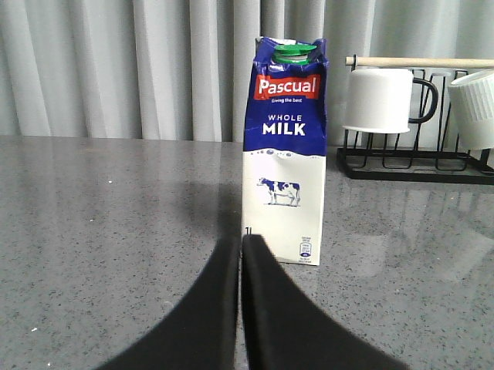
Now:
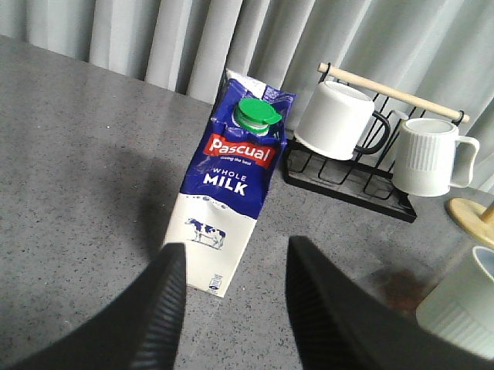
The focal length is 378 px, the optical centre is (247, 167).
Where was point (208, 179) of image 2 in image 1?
[266, 130]
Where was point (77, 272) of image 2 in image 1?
[168, 266]
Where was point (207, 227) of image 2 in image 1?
[279, 183]
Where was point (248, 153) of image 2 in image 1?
[296, 89]
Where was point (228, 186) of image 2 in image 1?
[287, 131]
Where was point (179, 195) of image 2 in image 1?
[244, 155]
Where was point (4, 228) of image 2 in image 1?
[94, 247]
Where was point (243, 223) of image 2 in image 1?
[312, 164]
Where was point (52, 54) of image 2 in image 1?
[111, 139]
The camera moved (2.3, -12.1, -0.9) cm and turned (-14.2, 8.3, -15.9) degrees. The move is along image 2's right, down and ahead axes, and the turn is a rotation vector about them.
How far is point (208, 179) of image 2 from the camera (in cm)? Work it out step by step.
Same point in image 1: (266, 130)
Lens distortion: small
Without the rotation = (266, 130) rotated by (14.2, -8.3, 15.9) degrees = (235, 31)
Parallax in y = 31 − 179 = -148 px
Pixels from centre = 31 − 167 = -136 px
Depth = (focal length × move down − pixels from centre × move ahead) / parallax = (378 × (-12.1) − (-136) × (-0.9)) / (-148) = (-4573.8 − 122.4) / (-148) = -4696.2 / (-148) = 31.7 cm
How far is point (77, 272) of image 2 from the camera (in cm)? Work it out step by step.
Same point in image 1: (168, 266)
Lens distortion: small
Without the rotation = (168, 266) rotated by (14.2, -8.3, 15.9) degrees = (100, 140)
Parallax in y = 140 − 272 = -132 px
Pixels from centre = 140 − 167 = -27 px
Depth = (focal length × move down − pixels from centre × move ahead) / parallax = (378 × (-12.1) − (-27) × (-0.9)) / (-132) = (-4573.8 − 24.3) / (-132) = -4598.1 / (-132) = 34.8 cm
